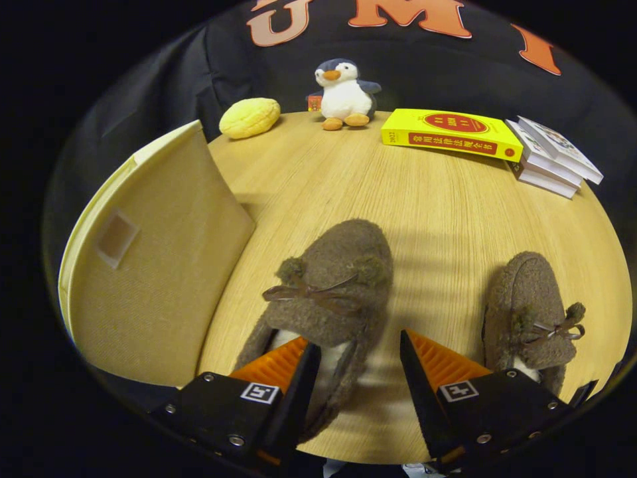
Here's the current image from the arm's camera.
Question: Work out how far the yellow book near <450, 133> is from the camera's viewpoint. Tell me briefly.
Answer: Depth: 276 millimetres.

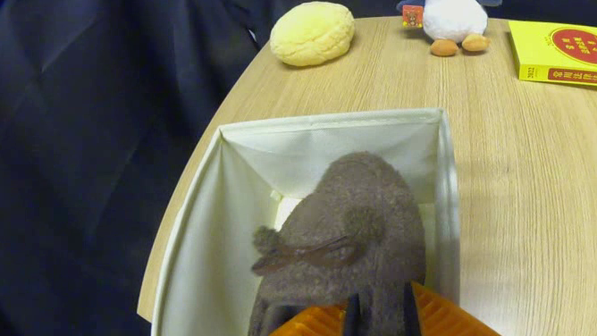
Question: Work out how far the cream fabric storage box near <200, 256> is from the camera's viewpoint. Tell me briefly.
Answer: Depth: 237 millimetres.

